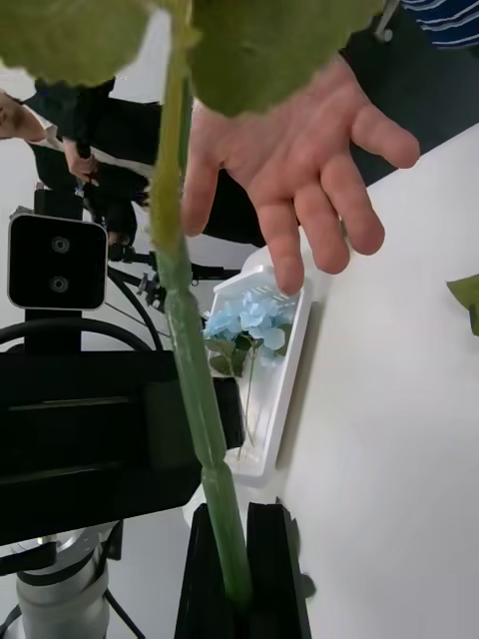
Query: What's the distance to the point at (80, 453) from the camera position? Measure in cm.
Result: About 13.8 cm from the camera.
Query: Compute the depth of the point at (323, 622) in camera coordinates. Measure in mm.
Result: Close to 470 mm.
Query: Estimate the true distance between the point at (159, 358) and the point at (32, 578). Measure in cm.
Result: Best guess: 26.4 cm.
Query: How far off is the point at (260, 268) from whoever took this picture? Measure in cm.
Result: About 71.0 cm from the camera.
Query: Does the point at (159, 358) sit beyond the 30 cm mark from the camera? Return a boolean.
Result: False
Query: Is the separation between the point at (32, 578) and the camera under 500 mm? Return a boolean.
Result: True
